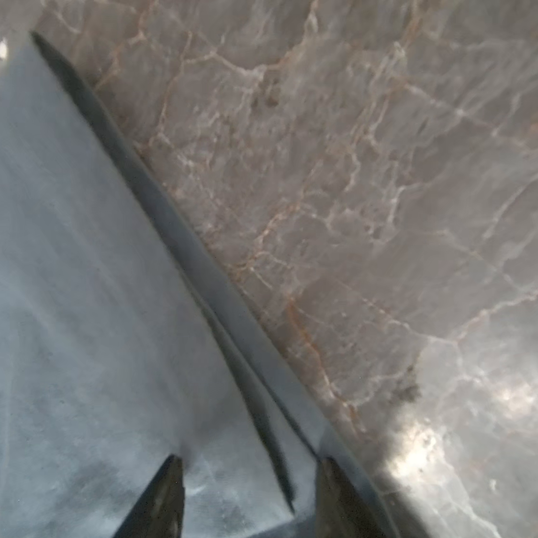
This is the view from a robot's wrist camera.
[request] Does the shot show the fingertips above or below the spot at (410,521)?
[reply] above
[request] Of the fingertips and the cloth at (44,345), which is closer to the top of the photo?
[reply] the cloth at (44,345)
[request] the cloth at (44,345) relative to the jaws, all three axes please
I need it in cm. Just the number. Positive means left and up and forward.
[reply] [+6.3, +2.7, +2.2]
